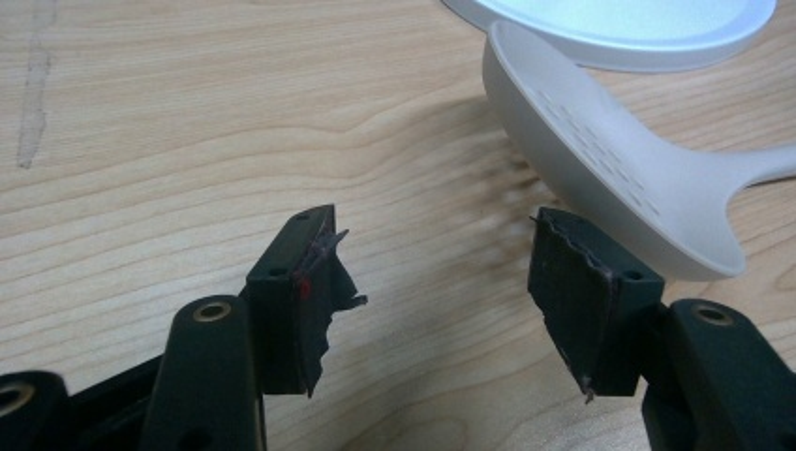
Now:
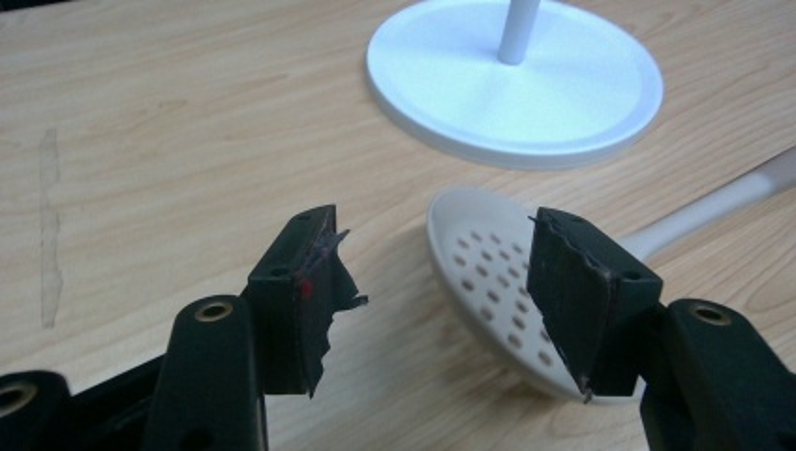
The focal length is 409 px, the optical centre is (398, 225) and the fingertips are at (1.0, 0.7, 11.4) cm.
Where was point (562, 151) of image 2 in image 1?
[650, 47]
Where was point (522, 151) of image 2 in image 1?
[603, 43]
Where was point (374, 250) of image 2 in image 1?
[415, 130]
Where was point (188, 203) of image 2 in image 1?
[200, 61]
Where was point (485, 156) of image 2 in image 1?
[555, 44]
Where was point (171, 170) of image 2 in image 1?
[185, 26]
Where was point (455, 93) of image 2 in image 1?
out of view
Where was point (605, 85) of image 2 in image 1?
out of view
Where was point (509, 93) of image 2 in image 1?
out of view
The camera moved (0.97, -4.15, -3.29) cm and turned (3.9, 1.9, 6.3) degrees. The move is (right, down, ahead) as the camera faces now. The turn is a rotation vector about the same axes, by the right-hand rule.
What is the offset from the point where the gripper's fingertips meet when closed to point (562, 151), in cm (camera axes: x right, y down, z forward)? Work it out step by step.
Match in image 1: (650, 47)
Lens distortion: small
Corrected for the turn = (650, 47) rotated by (-3.9, -1.9, -6.3) degrees = (607, 58)
Shift in y = 58 − 151 = -93 px
Pixels from centre = 58 − 225 = -167 px
Depth = (focal length × move down − pixels from centre × move ahead) ÷ shift = (409 × (-4.15) − (-167) × (-3.29)) ÷ (-93) = (-1697.35 − 549.43) ÷ (-93) = -2246.78 ÷ (-93) = 24.2 cm
Right of the camera = (x − centre x) × depth ÷ focal length = (562 − 398) × 24.2 ÷ 409 = 9.7 cm
Down from the camera = (y − centre y) × depth ÷ focal length = (151 − 225) × 24.2 ÷ 409 = -4.4 cm
Offset = (right, down, depth) − fingertips = (9.7, -4.4, 24.2) − (1.0, 0.7, 11.4) = (8.7, -5.1, 12.8) cm
Would closing now pinch that exact spot? no
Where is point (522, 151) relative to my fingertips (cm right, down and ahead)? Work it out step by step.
Match in image 1: (603, 43)
Lens distortion: small
Corrected for the turn = (603, 43) rotated by (-3.9, -1.9, -6.3) degrees = (562, 58)
Shift in y = 58 − 151 = -93 px
Pixels from centre = 58 − 225 = -167 px
Depth = (focal length × move down − pixels from centre × move ahead) ÷ shift = (409 × (-4.15) − (-167) × (-3.29)) ÷ (-93) = (-1697.35 − 549.43) ÷ (-93) = -2246.78 ÷ (-93) = 24.2 cm
Right of the camera = (x − centre x) × depth ÷ focal length = (522 − 398) × 24.2 ÷ 409 = 7.3 cm
Down from the camera = (y − centre y) × depth ÷ focal length = (151 − 225) × 24.2 ÷ 409 = -4.4 cm
Offset = (right, down, depth) − fingertips = (7.3, -4.4, 24.2) − (1.0, 0.7, 11.4) = (6.3, -5.1, 12.8) cm
Would closing now pinch that exact spot? no
